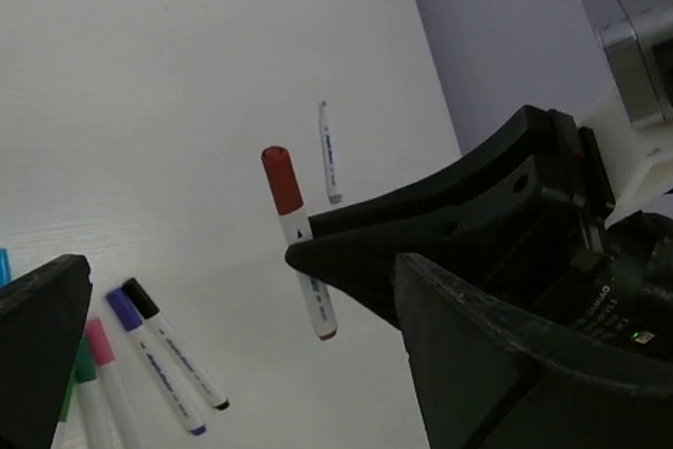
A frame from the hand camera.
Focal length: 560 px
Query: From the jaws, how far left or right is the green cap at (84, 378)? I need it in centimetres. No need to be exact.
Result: left: 11 cm
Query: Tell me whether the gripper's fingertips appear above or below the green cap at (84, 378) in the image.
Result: above
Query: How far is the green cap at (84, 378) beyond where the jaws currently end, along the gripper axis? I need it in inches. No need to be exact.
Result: about 2 in
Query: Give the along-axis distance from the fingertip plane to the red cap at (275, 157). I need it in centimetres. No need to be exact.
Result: about 8 cm
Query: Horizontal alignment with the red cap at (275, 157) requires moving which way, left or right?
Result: right
